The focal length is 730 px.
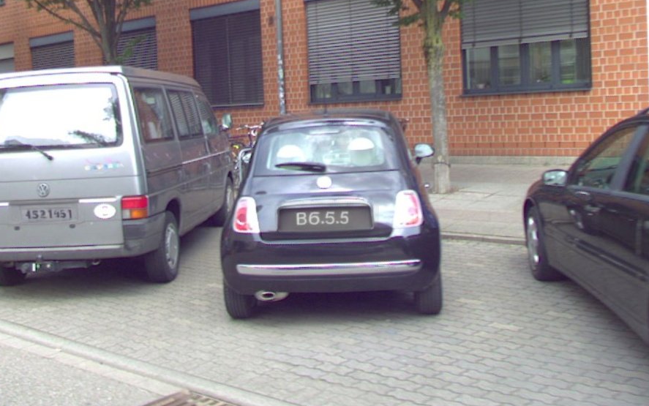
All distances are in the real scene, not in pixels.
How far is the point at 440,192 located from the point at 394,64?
10307 mm

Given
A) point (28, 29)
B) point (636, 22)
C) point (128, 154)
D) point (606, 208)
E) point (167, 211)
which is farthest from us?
point (28, 29)

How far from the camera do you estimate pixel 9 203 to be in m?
5.90

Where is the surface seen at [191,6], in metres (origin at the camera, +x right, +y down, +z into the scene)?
(-3.36, -4.78, 17.81)

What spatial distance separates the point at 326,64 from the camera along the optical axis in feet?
51.9

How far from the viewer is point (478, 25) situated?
45.3 feet

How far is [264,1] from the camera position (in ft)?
54.1

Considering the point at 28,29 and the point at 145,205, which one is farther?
the point at 28,29

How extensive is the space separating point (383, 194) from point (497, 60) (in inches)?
376

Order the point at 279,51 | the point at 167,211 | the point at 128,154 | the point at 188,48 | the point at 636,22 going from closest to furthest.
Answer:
the point at 128,154, the point at 167,211, the point at 636,22, the point at 279,51, the point at 188,48

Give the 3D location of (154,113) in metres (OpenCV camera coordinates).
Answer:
(-1.57, -0.80, 6.60)

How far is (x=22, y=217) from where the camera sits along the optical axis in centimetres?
600

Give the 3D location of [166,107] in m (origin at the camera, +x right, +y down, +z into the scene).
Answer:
(-1.55, -0.91, 6.99)

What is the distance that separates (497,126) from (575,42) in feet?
6.43

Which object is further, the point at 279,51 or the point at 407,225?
the point at 279,51

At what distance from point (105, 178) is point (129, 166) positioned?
22 centimetres

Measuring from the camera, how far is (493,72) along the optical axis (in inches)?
544

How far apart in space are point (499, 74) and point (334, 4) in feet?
12.9

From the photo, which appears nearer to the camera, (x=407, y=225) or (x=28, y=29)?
(x=407, y=225)

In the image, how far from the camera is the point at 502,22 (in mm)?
13561

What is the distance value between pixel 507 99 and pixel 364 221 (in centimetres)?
933

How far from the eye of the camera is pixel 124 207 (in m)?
5.90

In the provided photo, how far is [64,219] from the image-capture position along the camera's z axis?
19.4ft
